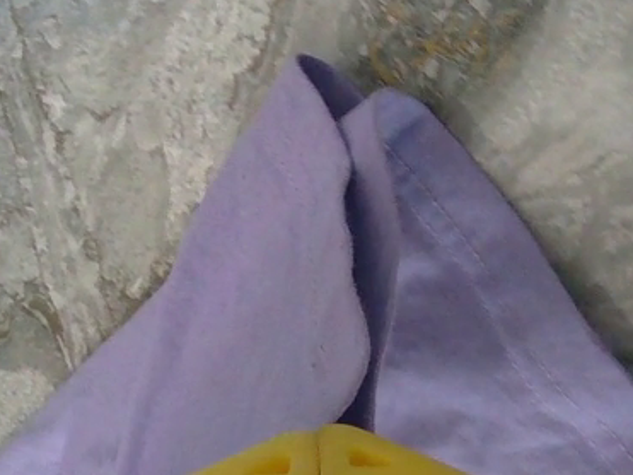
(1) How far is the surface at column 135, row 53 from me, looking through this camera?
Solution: About 23.1 centimeters.
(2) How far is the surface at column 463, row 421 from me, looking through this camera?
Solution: About 17.6 centimeters.
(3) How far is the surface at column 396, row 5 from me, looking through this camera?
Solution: About 17.3 centimeters.
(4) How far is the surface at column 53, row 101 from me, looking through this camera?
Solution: About 26.3 centimeters.
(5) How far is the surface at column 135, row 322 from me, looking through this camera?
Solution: About 25.3 centimeters.
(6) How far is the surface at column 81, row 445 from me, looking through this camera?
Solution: About 28.3 centimeters.
